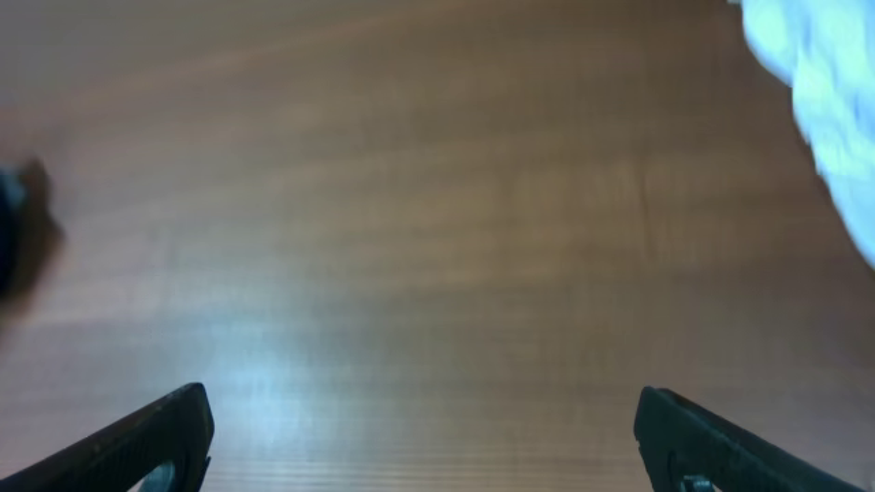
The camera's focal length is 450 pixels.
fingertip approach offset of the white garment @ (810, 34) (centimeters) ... 31.9
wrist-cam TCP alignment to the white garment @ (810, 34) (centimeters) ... right 29.8; up 7.8
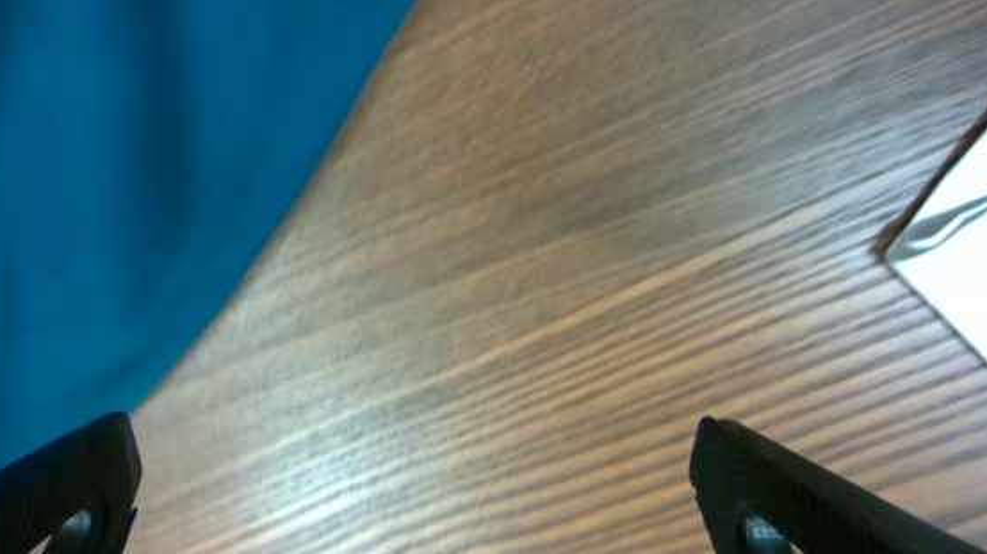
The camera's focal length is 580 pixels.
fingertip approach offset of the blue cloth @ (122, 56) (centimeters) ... 10.4
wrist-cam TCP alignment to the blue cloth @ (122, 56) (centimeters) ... left 9.1; up 4.8
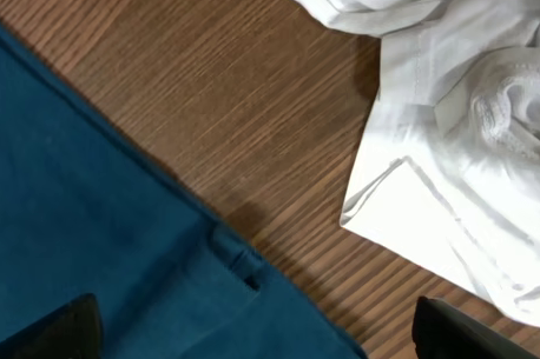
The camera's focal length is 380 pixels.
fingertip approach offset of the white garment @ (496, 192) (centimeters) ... 8.9
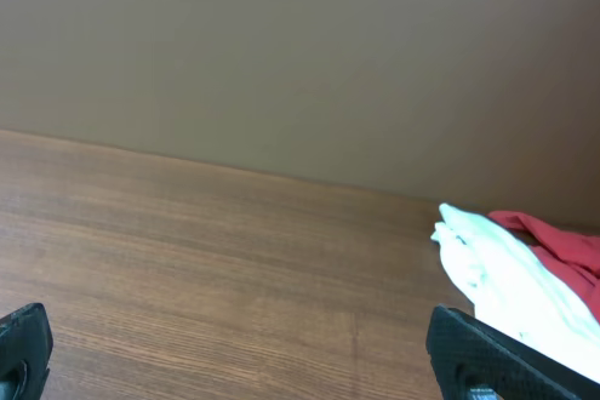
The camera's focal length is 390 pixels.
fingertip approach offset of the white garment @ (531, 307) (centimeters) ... 21.7
